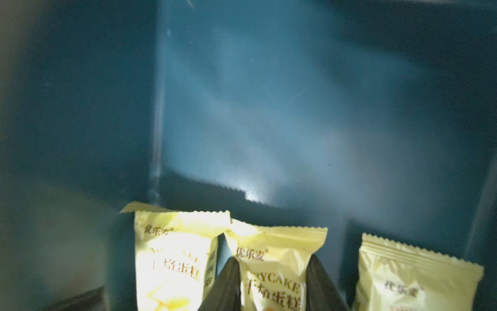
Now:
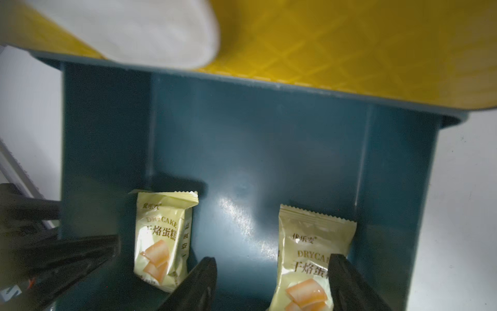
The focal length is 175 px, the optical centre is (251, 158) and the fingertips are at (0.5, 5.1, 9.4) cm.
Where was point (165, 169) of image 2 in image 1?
[178, 166]
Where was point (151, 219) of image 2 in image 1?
[159, 251]
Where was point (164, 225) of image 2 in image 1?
[180, 260]
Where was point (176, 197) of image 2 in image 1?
[196, 220]
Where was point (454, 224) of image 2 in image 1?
out of view
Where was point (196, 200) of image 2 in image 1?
[229, 224]
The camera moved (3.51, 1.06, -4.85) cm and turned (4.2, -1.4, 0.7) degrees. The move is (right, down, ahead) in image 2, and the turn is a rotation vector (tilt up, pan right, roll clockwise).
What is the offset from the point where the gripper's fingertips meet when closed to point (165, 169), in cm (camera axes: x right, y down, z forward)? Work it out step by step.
In image 1: (178, 166)
Lens distortion: small
Corrected for the turn = (178, 166) rotated by (-4.2, 1.4, -0.7) degrees = (183, 180)
Shift in x = 183 - 165 = 18 px
Pixels from centre = 183 - 251 = -68 px
Depth = (focal length * move right - pixels from centre * move ahead) / shift = (175 * 3.51 - (-68) * (-4.85)) / 18 = (614.25 - 329.8) / 18 = 284.45 / 18 = 15.8 cm
Right of the camera: about -7.9 cm
Down from the camera: about 0.9 cm
From the fingertips = (right, down, depth) - fingertips = (-7.9, 0.9, 15.8) - (0.5, 5.1, 9.4) = (-8.4, -4.2, 6.4) cm
Between the fingers? no
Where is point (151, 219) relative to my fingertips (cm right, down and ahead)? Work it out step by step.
In image 1: (159, 251)
Lens distortion: small
Corrected for the turn = (159, 251) rotated by (-4.2, 1.4, -0.7) degrees = (162, 268)
Shift in y = 268 - 219 = 49 px
Pixels from centre = 268 - 158 = 110 px
Depth = (focal length * move down - pixels from centre * move ahead) / shift = (175 * 1.06 - 110 * (-4.85)) / 49 = (185.5 - (-533.5)) / 49 = 719 / 49 = 14.7 cm
Right of the camera: about -8.5 cm
Down from the camera: about 4.8 cm
From the fingertips = (right, down, depth) - fingertips = (-8.5, 4.8, 14.7) - (0.5, 5.1, 9.4) = (-9.0, -0.3, 5.3) cm
Between the fingers? no
